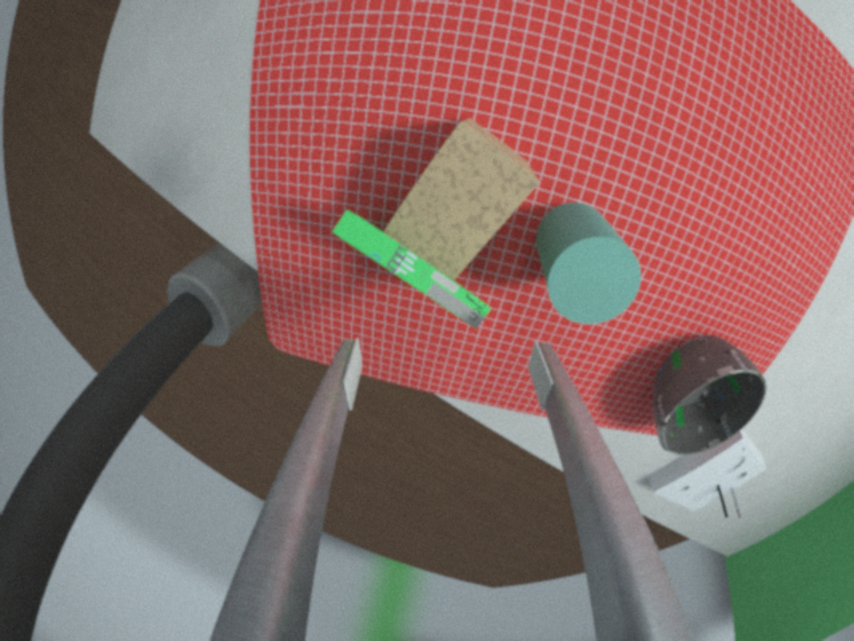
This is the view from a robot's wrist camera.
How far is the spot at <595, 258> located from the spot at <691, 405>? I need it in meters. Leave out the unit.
0.242
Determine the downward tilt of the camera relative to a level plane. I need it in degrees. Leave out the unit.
53
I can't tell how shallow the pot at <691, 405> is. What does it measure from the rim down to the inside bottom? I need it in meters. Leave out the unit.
0.051
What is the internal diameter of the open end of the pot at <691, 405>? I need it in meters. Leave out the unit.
0.103
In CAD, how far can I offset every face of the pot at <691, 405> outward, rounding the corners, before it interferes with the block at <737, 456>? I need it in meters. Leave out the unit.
0.086
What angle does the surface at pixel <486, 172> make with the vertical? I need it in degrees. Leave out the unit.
90
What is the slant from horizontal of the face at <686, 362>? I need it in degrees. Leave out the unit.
78
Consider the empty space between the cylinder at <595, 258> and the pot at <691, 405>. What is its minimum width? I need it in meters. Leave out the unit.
0.107
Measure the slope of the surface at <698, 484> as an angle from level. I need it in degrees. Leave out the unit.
0
